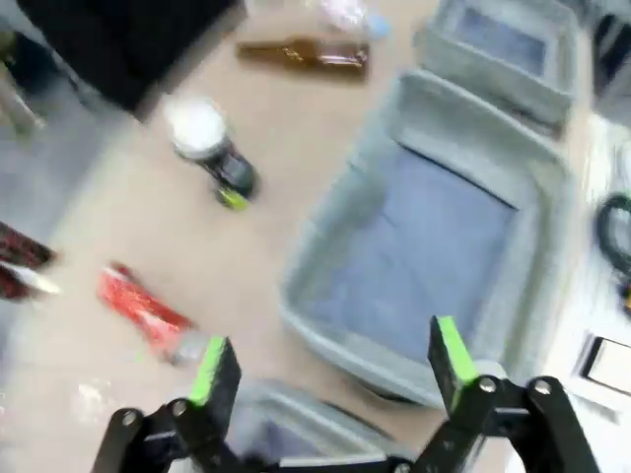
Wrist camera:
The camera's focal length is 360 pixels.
> Which one is deeper in the image, the dented red can at (149, 315) or point (407, 178)?
Point (407, 178).
> camera to point (361, 40) distance pls
[millimetres]
Approximately 491 mm.
> From where the camera stands, is point (15, 139) or point (350, 303) closer?
Point (350, 303).
> Point (88, 317) from the dented red can at (149, 315), distance in millimetres?
Approximately 130 mm.
> For point (285, 22) and point (88, 317), whose distance to the camera is larger?
Point (285, 22).
> Is point (400, 427) at less than 100 mm from the camera?
No.
> I want to know how far point (400, 427) is from point (407, 178). [millimetres]
Approximately 272 mm.
